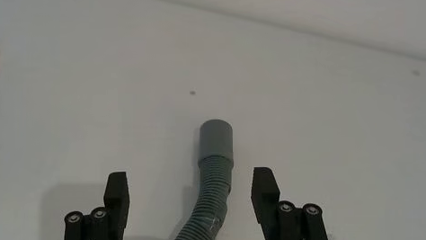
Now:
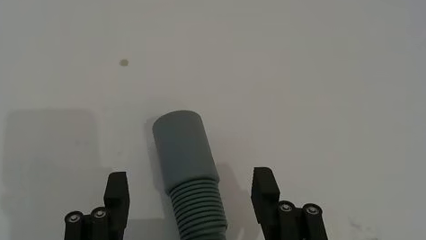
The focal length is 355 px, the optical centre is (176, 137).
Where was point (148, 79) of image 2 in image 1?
[211, 104]
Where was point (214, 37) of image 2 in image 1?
[259, 92]
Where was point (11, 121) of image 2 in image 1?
[125, 105]
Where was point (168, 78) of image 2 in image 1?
[224, 107]
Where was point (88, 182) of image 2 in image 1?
[160, 147]
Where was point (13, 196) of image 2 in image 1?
[116, 142]
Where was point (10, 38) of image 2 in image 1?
[136, 63]
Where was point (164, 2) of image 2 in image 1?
[233, 65]
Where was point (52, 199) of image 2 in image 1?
[138, 150]
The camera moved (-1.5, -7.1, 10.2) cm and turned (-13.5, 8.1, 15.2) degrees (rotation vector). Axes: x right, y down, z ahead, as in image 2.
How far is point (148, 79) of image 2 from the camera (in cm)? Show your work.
Same point in image 1: (211, 104)
Lens distortion: small
Without the rotation = (211, 104) rotated by (13.5, -8.1, -15.2) degrees = (140, 15)
Parallax in y = 15 - 79 = -64 px
Pixels from centre = 15 - 137 = -122 px
Depth = (focal length * move down - pixels from centre * move ahead) / parallax = (355 * (-7.1) - (-122) * 10.2) / (-64) = (-2520.5 - (-1244.4)) / (-64) = -1276.1 / (-64) = 19.9 cm
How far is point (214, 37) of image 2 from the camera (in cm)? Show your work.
Same point in image 1: (259, 92)
Lens distortion: small
Without the rotation = (259, 92) rotated by (13.5, -8.1, -15.2) degrees = (185, -10)
Parallax in y = -10 - 37 = -47 px
Pixels from centre = -10 - 137 = -147 px
Depth = (focal length * move down - pixels from centre * move ahead) / parallax = (355 * (-7.1) - (-147) * 10.2) / (-47) = (-2520.5 - (-1499.4)) / (-47) = -1021.1 / (-47) = 21.7 cm
